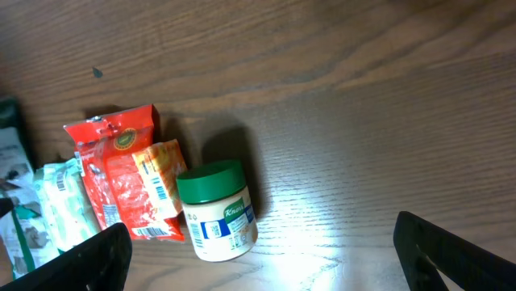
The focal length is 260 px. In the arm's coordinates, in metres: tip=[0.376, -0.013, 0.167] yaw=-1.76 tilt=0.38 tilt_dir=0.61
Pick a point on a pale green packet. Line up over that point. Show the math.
Pale green packet: at (68, 214)
Spot straight below the gripper: (304, 151)
Gap right in the picture ≈ -0.301 m
Gap up in the picture ≈ -0.100 m
Picture right, in the arm's axes = (cos(yaw), sin(yaw)) = (cos(-1.76), sin(-1.76)) = (-0.188, -0.982)
Picture up, in the arm's axes = (-sin(yaw), cos(yaw)) = (0.982, -0.188)
Move = gap right × picture right + gap up × picture up = -0.301 × (-0.188, -0.982) + (-0.100) × (0.982, -0.188) = (-0.042, 0.314) m
Goal = tip + move = (0.376, -0.013) + (-0.042, 0.314) = (0.334, 0.301) m
Length of the move = √((-0.042)² + 0.314²) = 0.317 m
Lined up before the move (within 0.02 m)? 0.317 ≥ 0.02, so no
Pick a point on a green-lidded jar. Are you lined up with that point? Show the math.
Green-lidded jar: at (212, 186)
Spot straight below the gripper: (304, 151)
Gap right in the picture ≈ -0.074 m
Gap up in the picture ≈ -0.025 m
Picture right, in the arm's axes = (cos(yaw), sin(yaw)) = (cos(-1.76), sin(-1.76)) = (-0.188, -0.982)
Picture up, in the arm's axes = (-sin(yaw), cos(yaw)) = (0.982, -0.188)
Move = gap right × picture right + gap up × picture up = -0.074 × (-0.188, -0.982) + (-0.025) × (0.982, -0.188) = (-0.011, 0.077) m
Goal = tip + move = (0.376, -0.013) + (-0.011, 0.077) = (0.365, 0.064) m
Length of the move = √((-0.011)² + 0.077²) = 0.078 m
Lined up (within 0.02 m)? 0.078 ≥ 0.02, so no
